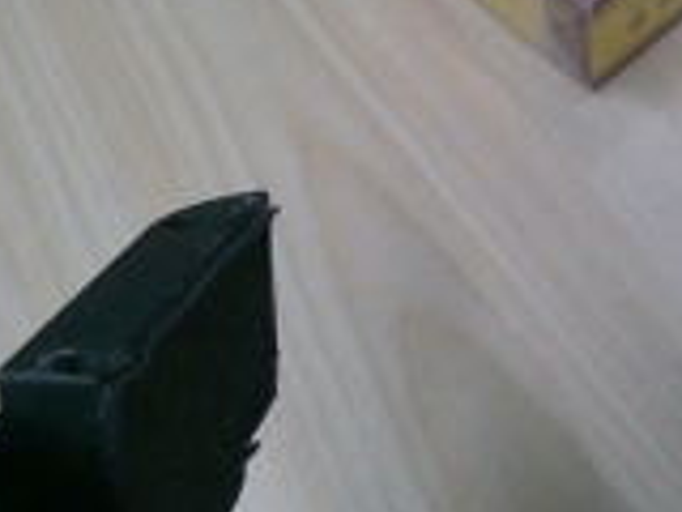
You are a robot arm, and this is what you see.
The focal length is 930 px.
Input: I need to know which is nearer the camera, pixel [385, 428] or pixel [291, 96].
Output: pixel [385, 428]
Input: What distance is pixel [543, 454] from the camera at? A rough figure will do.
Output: ~14 centimetres
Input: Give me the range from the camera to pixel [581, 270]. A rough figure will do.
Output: ~15 centimetres
